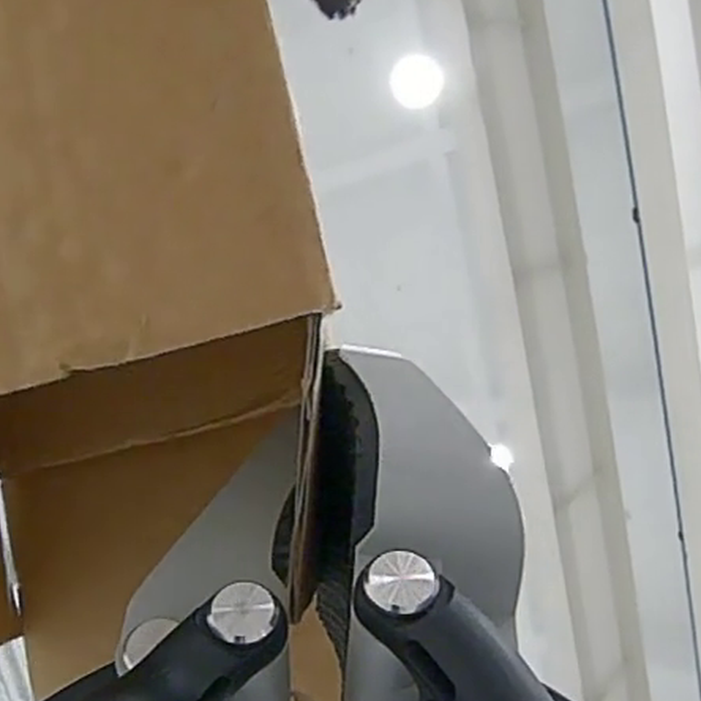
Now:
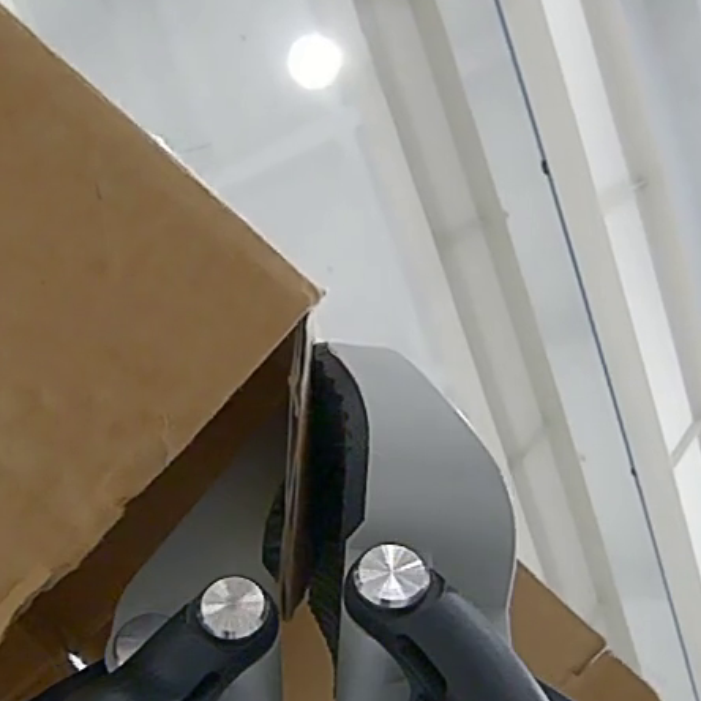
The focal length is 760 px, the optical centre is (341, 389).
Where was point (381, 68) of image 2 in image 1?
[484, 96]
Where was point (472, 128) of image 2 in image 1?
[567, 166]
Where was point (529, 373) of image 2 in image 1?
[587, 417]
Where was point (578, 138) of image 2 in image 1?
[673, 189]
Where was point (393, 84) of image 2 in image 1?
[496, 112]
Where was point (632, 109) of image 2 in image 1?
out of view
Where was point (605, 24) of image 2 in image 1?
out of view
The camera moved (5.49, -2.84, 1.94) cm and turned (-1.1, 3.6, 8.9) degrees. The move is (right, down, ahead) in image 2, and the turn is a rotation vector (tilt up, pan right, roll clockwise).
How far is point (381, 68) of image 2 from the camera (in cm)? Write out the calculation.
In image 1: (484, 96)
Lens distortion: too large to triangulate
Estimated depth ≈ 369.0 cm
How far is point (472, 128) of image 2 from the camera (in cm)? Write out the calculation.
In image 1: (567, 166)
Lens distortion: small
Without the rotation = (567, 166) rotated by (1.1, -3.6, -8.9) degrees = (480, 125)
Parallax in x = 480 − 472 = 8 px, too small to triangulate
Estimated depth ≈ 389.8 cm
